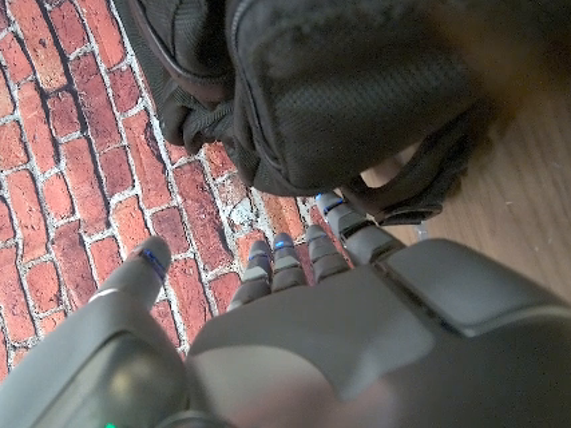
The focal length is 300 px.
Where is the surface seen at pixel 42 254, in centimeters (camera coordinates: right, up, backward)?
(-48.0, -7.4, -52.1)

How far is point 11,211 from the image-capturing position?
0.529 meters

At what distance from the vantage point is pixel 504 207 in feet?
0.555

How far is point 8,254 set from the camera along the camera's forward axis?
52.0 centimetres

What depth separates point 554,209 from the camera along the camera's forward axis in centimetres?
14.3

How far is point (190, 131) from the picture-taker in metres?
0.205

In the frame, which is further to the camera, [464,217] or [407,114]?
[464,217]

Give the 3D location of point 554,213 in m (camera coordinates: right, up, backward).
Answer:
(0.111, 0.000, -0.144)

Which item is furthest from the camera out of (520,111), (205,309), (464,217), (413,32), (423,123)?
(205,309)

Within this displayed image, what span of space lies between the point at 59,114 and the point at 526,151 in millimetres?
711

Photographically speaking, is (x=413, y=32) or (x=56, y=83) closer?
(x=413, y=32)

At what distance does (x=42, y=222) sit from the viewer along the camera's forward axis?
0.530 m

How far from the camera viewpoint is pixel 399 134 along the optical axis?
8.2cm

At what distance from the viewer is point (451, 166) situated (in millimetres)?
163

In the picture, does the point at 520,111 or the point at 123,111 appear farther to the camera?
the point at 123,111

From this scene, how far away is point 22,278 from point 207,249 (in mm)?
380

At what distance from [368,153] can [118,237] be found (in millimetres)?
561

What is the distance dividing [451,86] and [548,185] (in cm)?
11.0

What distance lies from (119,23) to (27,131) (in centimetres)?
27.9

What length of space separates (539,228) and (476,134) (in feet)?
0.166

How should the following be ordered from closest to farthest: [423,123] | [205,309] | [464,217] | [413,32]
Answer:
[413,32] < [423,123] < [464,217] < [205,309]

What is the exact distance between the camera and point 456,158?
161 millimetres

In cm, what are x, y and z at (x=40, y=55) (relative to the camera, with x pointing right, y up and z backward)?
(-50.5, 30.1, -54.7)
